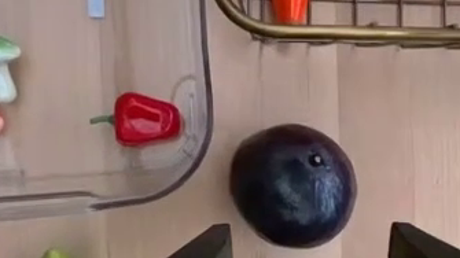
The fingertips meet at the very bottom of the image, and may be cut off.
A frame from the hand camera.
The gripper's remaining advance to be level with the round purple eggplant seen at x=294, y=184 is 109 mm.
